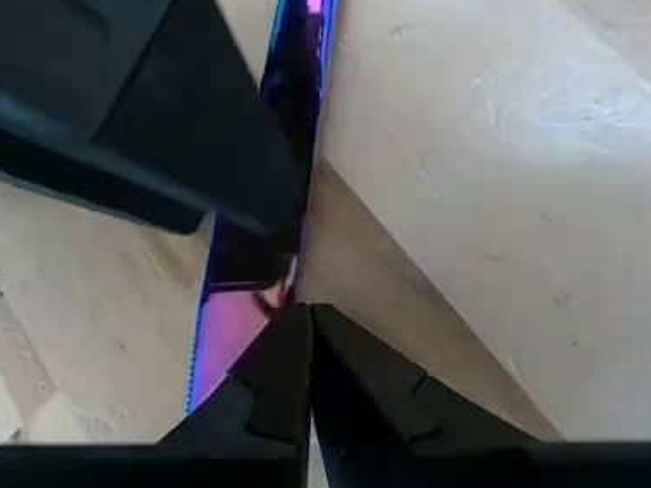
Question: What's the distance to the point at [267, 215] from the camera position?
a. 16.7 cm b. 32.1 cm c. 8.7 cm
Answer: c

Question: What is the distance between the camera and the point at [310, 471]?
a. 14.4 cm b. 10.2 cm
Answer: b

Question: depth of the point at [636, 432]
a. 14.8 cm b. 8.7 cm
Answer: b

